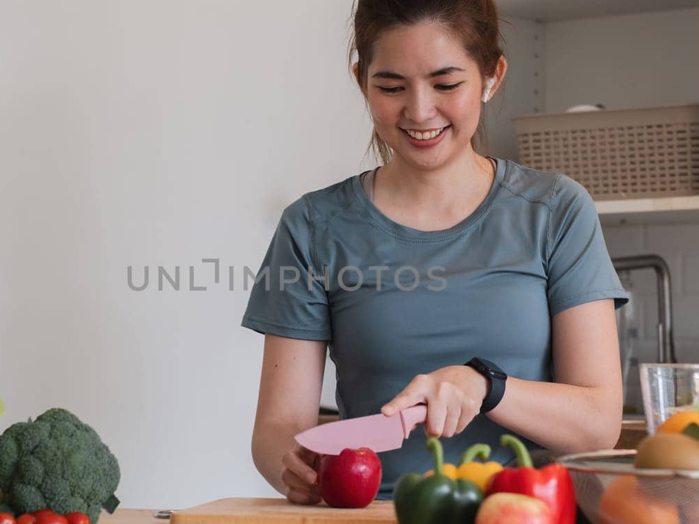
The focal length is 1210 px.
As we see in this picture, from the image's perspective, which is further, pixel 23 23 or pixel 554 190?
pixel 23 23

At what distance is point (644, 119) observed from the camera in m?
2.76

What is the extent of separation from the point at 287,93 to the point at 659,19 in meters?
0.99

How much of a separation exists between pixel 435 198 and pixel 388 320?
196 millimetres

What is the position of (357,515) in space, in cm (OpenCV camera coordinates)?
(1, 28, 132)

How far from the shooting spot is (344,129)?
9.28ft

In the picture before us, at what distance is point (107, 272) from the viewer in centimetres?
266

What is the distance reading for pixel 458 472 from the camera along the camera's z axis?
3.64 ft

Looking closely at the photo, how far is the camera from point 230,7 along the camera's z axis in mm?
2730

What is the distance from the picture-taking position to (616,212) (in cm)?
278

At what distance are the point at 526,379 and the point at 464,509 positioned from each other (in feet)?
2.19

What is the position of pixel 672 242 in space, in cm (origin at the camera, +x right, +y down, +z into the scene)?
(80, -5, 306)

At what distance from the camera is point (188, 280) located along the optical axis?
8.82 ft

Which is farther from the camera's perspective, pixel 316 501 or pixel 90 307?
pixel 90 307

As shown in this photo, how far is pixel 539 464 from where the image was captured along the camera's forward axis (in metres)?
1.63

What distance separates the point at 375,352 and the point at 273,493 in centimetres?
112

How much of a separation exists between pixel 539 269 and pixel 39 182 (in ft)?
4.30

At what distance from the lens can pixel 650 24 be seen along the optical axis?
309cm

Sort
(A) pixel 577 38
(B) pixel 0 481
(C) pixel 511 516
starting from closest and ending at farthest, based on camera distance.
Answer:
(C) pixel 511 516 < (B) pixel 0 481 < (A) pixel 577 38

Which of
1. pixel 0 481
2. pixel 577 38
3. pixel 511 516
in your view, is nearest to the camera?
pixel 511 516

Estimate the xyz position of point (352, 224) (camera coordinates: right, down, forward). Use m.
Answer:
(0.00, -0.05, 1.77)

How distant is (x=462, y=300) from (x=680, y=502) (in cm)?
68

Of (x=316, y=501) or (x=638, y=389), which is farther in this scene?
(x=638, y=389)
